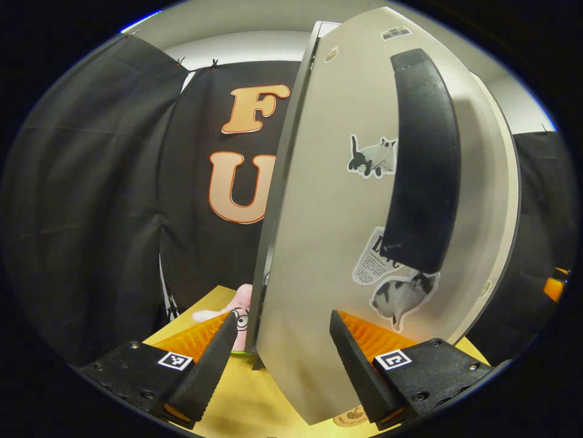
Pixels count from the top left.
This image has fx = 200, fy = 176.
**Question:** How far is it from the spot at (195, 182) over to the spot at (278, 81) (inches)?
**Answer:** 24.9 in

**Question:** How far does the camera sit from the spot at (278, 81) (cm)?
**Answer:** 66.4 cm

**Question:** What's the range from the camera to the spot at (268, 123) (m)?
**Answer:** 0.687 m

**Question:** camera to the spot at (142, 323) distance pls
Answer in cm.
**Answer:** 59.0 cm

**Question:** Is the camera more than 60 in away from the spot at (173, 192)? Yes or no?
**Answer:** no

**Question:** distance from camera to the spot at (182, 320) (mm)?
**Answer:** 477 mm

